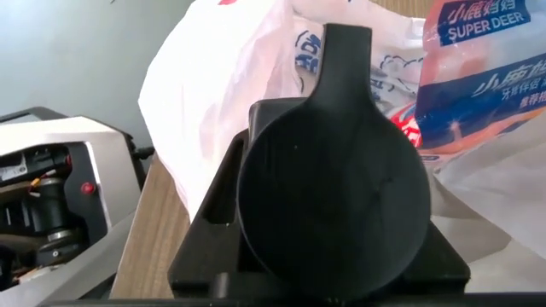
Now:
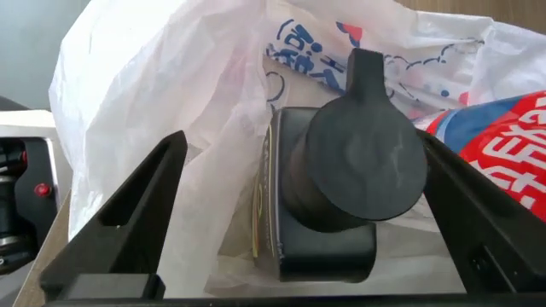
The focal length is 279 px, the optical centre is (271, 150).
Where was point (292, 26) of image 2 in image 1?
[307, 35]
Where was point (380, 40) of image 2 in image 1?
[380, 44]
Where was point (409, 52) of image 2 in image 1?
[405, 52]
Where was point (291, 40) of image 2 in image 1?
[306, 46]
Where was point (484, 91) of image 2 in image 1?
hidden
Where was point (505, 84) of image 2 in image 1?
hidden
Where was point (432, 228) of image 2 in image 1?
hidden
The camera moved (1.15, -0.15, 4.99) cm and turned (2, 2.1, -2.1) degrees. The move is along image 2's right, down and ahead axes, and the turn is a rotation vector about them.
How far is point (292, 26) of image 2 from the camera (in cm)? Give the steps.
Same point in image 1: (307, 35)
Lens distortion: small
Corrected for the turn = (307, 35) rotated by (-2, -2.1, 2.1) degrees = (300, 48)
Parallax in y = 48 − 26 = 22 px
Pixels from centre = 48 − 150 = -102 px
Depth = (focal length × move down − pixels from centre × move ahead) / parallax = (279 × (-0.15) − (-102) × 4.99) / 22 = (-41.85 − (-508.98)) / 22 = 467.13 / 22 = 21.2 cm
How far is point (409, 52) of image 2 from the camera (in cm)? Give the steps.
Same point in image 1: (405, 52)
Lens distortion: small
Corrected for the turn = (405, 52) rotated by (-2, -2.1, 2.1) degrees = (394, 69)
Parallax in y = 69 − 52 = 17 px
Pixels from centre = 69 − 150 = -81 px
Depth = (focal length × move down − pixels from centre × move ahead) / parallax = (279 × (-0.15) − (-81) × 4.99) / 17 = (-41.85 − (-404.19)) / 17 = 362.34 / 17 = 21.3 cm
